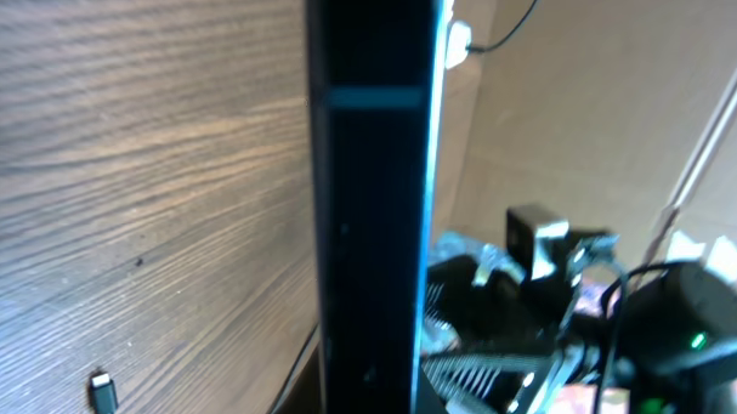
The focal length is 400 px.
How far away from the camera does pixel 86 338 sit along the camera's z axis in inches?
8.84

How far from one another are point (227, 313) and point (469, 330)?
0.200 meters

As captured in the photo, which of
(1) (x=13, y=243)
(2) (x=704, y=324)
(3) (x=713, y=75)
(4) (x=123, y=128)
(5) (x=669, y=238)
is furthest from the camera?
(5) (x=669, y=238)

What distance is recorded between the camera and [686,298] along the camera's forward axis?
24.1 cm

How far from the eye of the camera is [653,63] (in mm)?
691

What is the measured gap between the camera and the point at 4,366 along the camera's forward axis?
0.626ft

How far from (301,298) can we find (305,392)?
386 mm

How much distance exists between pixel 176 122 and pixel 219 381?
0.777 feet

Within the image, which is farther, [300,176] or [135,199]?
[300,176]

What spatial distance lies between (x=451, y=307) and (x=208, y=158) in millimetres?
216

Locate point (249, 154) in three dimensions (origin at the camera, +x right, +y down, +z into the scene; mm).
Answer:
(-90, -39, 298)

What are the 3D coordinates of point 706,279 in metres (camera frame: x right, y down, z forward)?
(0.223, 0.048, 0.256)

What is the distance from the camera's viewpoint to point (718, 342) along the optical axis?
236 millimetres

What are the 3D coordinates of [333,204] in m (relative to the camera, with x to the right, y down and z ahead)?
(-0.004, 0.000, 0.051)

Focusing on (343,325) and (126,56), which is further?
(126,56)

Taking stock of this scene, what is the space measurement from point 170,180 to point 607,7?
790 millimetres

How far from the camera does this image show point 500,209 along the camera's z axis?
936 mm

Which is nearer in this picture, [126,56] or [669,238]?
[126,56]

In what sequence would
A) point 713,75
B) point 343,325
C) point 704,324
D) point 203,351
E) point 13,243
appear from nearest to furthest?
point 343,325, point 13,243, point 704,324, point 203,351, point 713,75

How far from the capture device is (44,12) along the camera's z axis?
0.538 ft

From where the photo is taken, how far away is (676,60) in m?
0.674

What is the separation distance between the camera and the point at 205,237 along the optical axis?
0.283 meters

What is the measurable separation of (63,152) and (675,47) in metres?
0.863
